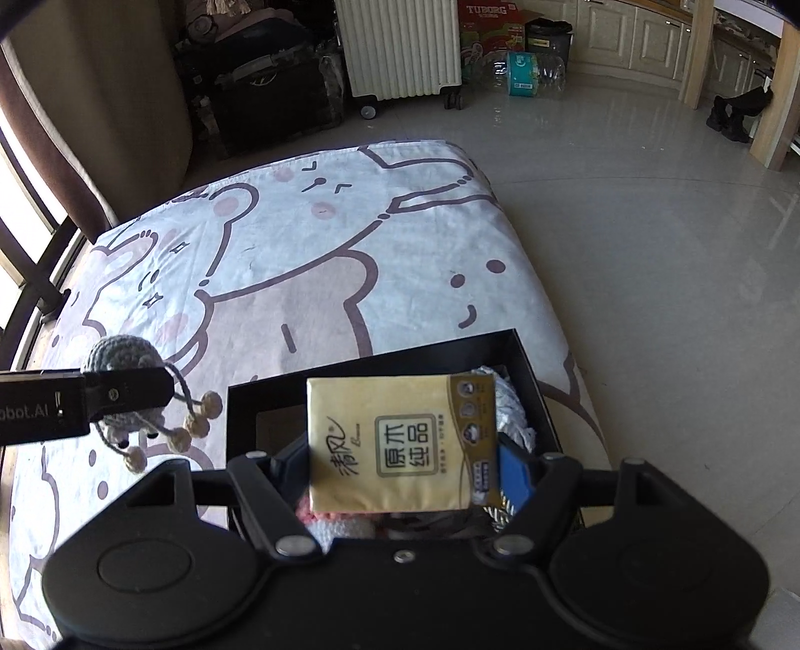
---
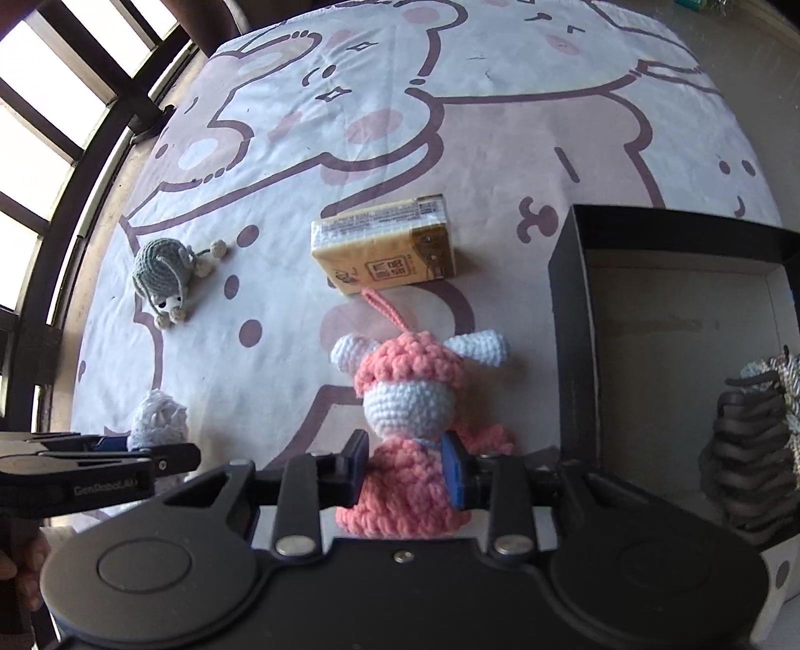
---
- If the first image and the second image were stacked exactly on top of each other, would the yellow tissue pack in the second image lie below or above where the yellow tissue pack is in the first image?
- Above.
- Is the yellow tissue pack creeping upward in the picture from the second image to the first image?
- No.
